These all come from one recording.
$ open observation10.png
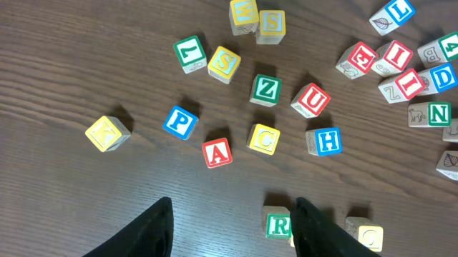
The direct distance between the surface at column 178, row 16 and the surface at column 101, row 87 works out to 13.2 centimeters.
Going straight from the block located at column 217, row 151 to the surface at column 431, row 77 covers 27.8 centimeters.
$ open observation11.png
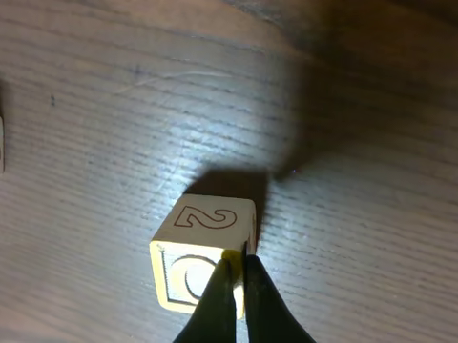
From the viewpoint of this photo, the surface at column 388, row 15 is 8.5 centimeters away.
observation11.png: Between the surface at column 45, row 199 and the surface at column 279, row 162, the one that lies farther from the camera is the surface at column 45, row 199.
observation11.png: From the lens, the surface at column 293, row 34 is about 9.2 centimeters away.
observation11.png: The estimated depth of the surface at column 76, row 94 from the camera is 11.5 centimeters.
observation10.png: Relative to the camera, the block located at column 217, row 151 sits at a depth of 26.5 centimeters.
